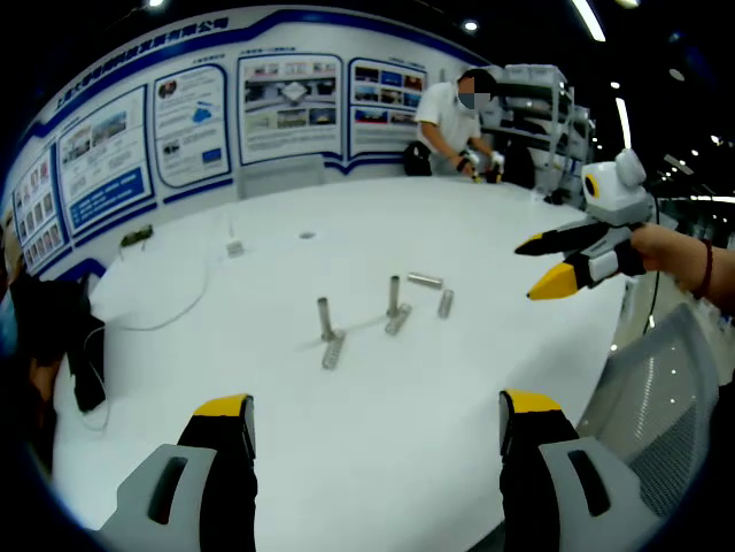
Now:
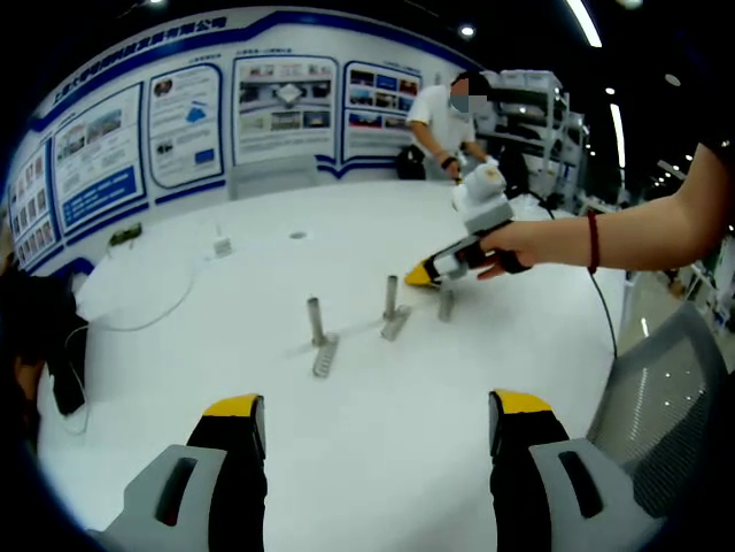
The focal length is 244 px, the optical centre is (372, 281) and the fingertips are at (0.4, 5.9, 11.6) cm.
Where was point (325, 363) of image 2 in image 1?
[333, 357]
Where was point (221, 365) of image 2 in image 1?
[235, 361]
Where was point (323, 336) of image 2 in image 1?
[331, 332]
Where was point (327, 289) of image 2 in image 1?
[335, 287]
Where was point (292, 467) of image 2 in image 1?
[298, 460]
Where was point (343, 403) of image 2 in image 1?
[349, 393]
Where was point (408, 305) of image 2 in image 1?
[410, 302]
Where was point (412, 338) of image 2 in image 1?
[415, 334]
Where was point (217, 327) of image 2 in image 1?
[232, 325]
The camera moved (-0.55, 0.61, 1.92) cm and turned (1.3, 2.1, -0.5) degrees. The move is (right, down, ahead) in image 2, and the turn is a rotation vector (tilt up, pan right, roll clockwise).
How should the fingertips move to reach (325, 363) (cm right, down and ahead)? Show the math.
In image 1: (333, 357)
Lens distortion: small
With the camera's turn undone = (333, 357) rotated by (-1.3, -2.1, 0.5) degrees = (323, 363)
Parallax in x = 323 - 325 = -2 px, too small to triangulate
Depth by eye ~ 23.4 cm
Right of the camera ~ -4.7 cm
Down from the camera ~ 8.3 cm
Offset = (right, down, depth) - fingertips = (-4.7, 8.3, 23.4) - (0.4, 5.9, 11.6) = (-5.1, 2.4, 11.8) cm
Is that point where the fingertips would close? no
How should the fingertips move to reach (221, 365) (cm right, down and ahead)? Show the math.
In image 1: (235, 361)
Lens distortion: too large to triangulate
Depth by eye ~ 21.9 cm
Right of the camera ~ -16.6 cm
Down from the camera ~ 9.2 cm
Offset = (right, down, depth) - fingertips = (-16.6, 9.2, 21.9) - (0.4, 5.9, 11.6) = (-17.0, 3.3, 10.3) cm
Is that point where the fingertips would close? no
